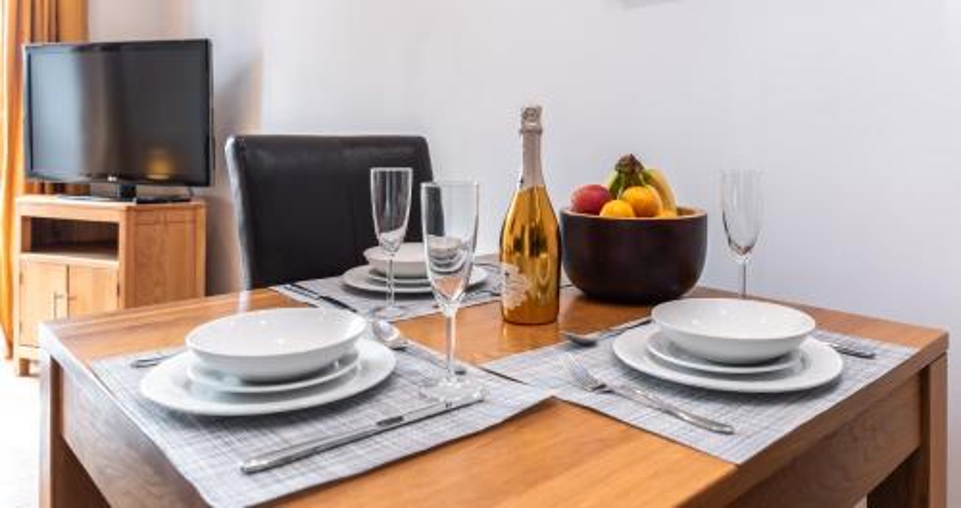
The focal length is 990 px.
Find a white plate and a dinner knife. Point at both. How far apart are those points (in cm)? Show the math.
White plate: pixel (268, 403), depth ≈ 99.7 cm
Dinner knife: pixel (350, 435), depth ≈ 94.8 cm
Offset across the image ≈ 9.3 cm
Depth offset = 99.7 - 94.8 = 4.9 cm
Total distance = √(offset across the image² + depth offset²) = √(9.3² + 4.9²) = 10.5 cm
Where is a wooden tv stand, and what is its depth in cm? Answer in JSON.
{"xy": [100, 260], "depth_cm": 334.8}
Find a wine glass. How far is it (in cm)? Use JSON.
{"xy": [450, 270], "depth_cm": 108.0}
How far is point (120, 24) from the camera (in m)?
3.949
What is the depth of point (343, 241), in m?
1.968
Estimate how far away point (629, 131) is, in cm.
198.6
